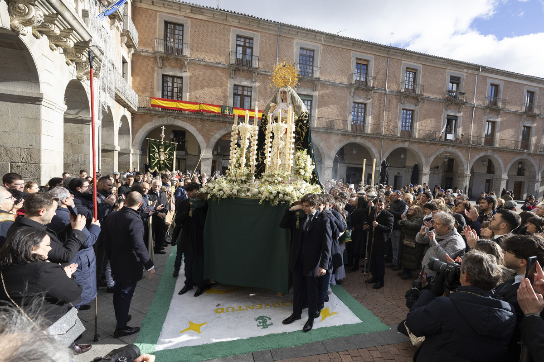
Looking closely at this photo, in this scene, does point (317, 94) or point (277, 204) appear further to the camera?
point (317, 94)

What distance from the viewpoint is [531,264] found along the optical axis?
70.3 inches

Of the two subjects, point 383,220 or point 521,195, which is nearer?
point 383,220

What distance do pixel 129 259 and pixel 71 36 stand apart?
5.72 m

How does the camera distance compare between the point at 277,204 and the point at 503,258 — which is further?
the point at 277,204

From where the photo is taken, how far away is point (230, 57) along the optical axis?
17938 millimetres

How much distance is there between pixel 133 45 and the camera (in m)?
15.6

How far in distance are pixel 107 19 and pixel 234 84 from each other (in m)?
8.51

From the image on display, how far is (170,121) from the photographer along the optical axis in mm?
17047

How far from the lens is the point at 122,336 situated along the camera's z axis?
3254mm

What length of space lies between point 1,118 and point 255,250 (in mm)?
5853

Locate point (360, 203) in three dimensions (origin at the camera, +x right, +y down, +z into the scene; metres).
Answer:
(2.07, 0.54, 6.17)

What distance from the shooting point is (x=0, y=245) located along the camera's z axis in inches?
102

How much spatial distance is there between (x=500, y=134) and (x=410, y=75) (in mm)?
10870

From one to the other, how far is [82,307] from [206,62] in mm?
17010

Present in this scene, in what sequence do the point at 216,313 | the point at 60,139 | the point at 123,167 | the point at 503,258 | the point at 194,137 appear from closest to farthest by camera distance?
the point at 503,258 < the point at 216,313 < the point at 60,139 < the point at 123,167 < the point at 194,137

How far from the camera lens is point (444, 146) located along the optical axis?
2256 cm

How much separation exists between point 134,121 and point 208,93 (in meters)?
5.05

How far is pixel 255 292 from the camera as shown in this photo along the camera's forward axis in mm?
4520

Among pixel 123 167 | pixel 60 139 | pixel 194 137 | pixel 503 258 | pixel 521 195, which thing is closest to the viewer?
pixel 503 258

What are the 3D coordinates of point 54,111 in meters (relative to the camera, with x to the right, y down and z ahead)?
(-4.96, -1.59, 6.00)

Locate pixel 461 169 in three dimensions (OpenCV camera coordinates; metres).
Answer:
(16.77, -1.02, 23.30)

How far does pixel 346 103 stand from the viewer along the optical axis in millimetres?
20766
